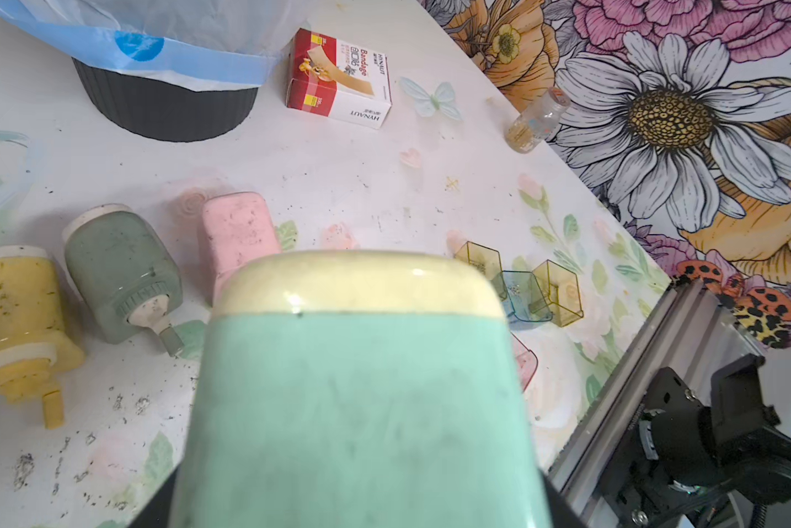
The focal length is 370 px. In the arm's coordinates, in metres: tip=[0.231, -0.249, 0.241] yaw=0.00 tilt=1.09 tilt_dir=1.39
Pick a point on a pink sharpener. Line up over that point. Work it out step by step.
Pink sharpener: pixel (236, 218)
Spot straight below the gripper: (360, 422)
Gap right in the picture ≈ -0.047 m
Gap up in the picture ≈ 0.147 m
Picture right, in the arm's axes = (cos(yaw), sin(yaw)) = (cos(0.00), sin(0.00)) = (1.000, 0.000)
Picture up, in the arm's axes = (-sin(yaw), cos(yaw)) = (0.000, 1.000)
Move = gap right × picture right + gap up × picture up = -0.047 × (1.000, 0.000) + 0.147 × (0.000, 1.000) = (-0.047, 0.147) m
Goal = tip + move = (0.231, -0.249) + (-0.047, 0.147) = (0.184, -0.102) m
Length of the move = √((-0.047)² + 0.147²) = 0.154 m
Lined up already (within 0.02 m)? 0.154 ≥ 0.02, so no
